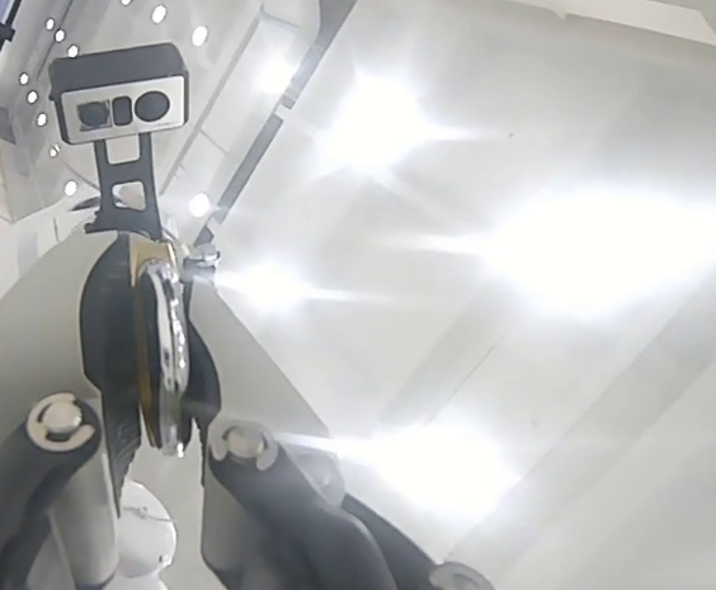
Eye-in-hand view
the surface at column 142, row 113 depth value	28.5 cm.
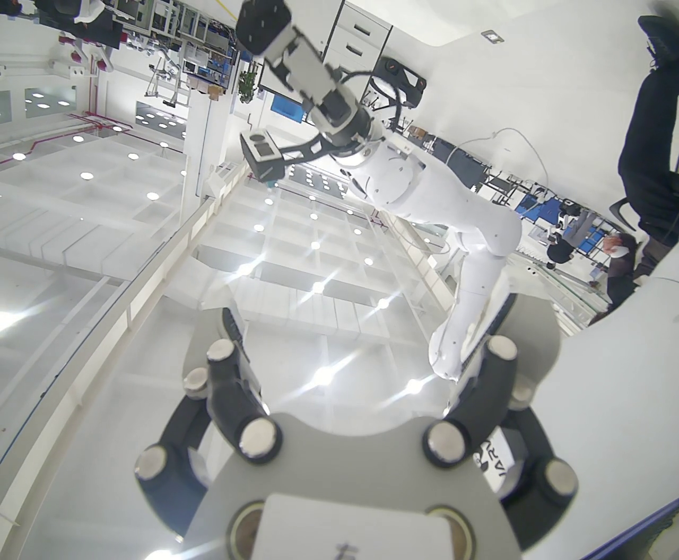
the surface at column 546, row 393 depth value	32.6 cm.
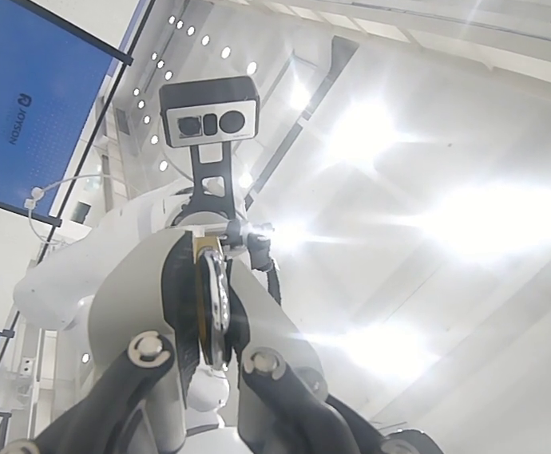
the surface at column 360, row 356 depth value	497.7 cm.
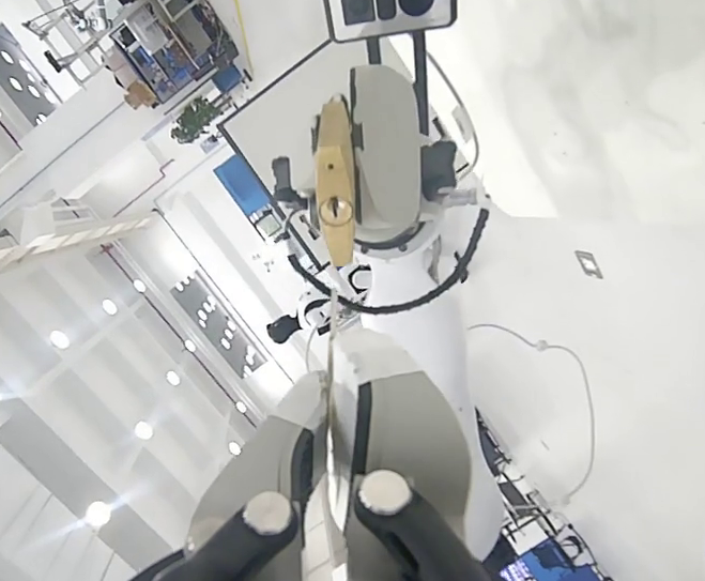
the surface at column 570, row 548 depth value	441.2 cm.
